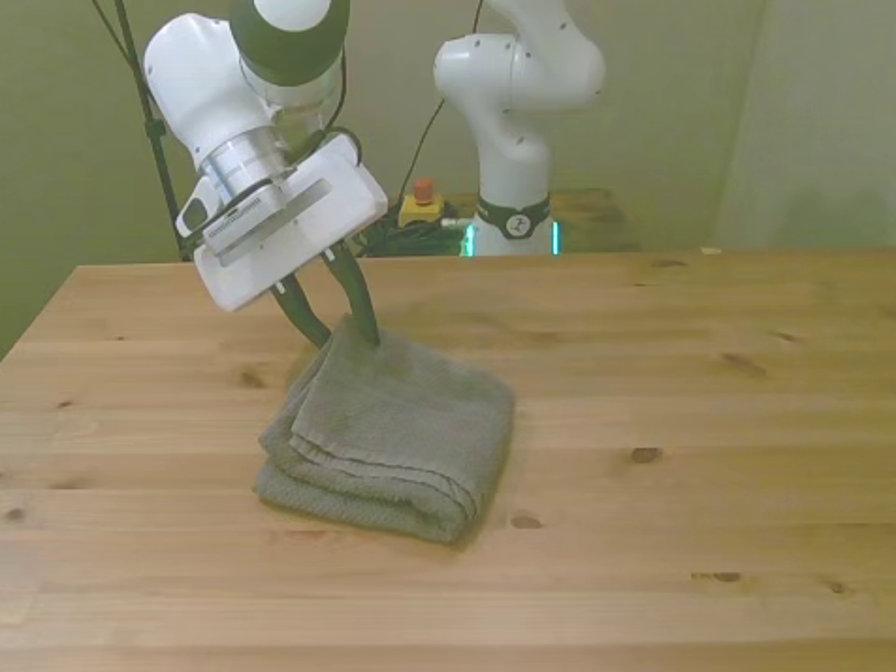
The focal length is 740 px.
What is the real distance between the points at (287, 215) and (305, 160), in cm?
5.4
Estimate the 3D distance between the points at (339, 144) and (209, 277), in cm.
18.4
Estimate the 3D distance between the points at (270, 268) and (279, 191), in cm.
7.3
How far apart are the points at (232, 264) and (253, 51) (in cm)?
20.1
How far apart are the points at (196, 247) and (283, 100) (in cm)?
16.2
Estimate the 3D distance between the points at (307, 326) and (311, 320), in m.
0.007
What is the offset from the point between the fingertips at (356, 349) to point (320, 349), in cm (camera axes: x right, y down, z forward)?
-3.4, 0.0, 0.0
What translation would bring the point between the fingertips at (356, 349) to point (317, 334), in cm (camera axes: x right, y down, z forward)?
-3.8, -1.4, -0.1
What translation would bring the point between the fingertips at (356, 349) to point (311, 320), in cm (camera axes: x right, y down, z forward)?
-4.3, -2.7, 0.2
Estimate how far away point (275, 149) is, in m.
0.678
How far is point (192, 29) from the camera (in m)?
0.674
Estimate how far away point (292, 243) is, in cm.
68.8
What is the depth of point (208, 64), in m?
0.667
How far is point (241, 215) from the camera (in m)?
0.689
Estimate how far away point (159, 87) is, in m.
0.673
